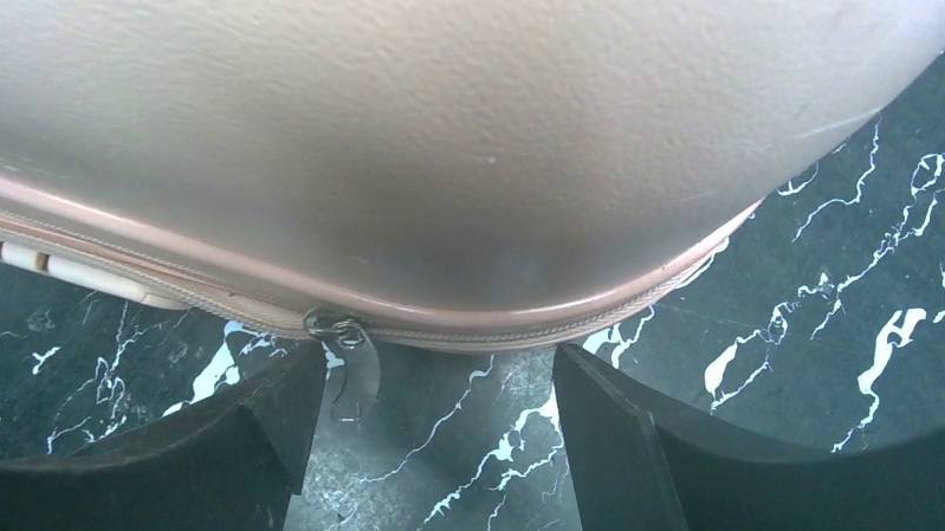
What's the distance between the gripper's fingertips and the luggage?
A: 0.05 m
B: 0.04 m
C: 0.08 m
D: 0.02 m
C
